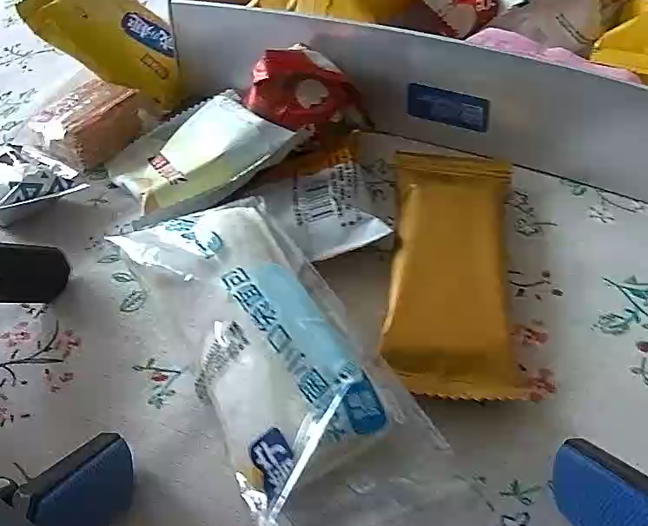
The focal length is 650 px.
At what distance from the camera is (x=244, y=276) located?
0.525 feet

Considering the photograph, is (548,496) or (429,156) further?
(429,156)

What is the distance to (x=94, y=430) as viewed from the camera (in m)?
0.164

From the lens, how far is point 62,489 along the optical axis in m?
0.095

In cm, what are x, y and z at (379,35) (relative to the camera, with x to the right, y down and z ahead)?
(2.0, -8.4, 22.6)

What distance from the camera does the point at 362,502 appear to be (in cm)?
14.3

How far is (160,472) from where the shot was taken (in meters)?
0.151

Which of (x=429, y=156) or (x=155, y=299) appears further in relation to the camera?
(x=429, y=156)

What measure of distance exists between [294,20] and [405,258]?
0.366 feet

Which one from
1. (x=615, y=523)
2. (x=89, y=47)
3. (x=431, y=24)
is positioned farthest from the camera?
(x=431, y=24)

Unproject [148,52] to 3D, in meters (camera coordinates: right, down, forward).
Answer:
(-0.080, -0.096, 0.277)

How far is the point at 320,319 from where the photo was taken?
149 mm

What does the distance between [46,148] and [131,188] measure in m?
0.058

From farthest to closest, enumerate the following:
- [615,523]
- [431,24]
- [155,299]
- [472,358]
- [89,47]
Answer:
[431,24] > [89,47] > [155,299] > [472,358] > [615,523]

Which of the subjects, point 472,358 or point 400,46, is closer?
point 472,358

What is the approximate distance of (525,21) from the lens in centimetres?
29.0

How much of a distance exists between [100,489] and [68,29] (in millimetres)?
221

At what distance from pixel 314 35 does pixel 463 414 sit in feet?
0.504

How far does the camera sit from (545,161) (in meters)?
0.229

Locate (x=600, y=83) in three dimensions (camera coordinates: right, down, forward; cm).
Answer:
(9.4, -6.2, 20.1)

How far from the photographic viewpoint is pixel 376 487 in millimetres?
145

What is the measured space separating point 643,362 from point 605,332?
0.015 m

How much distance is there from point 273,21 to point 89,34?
8.7cm
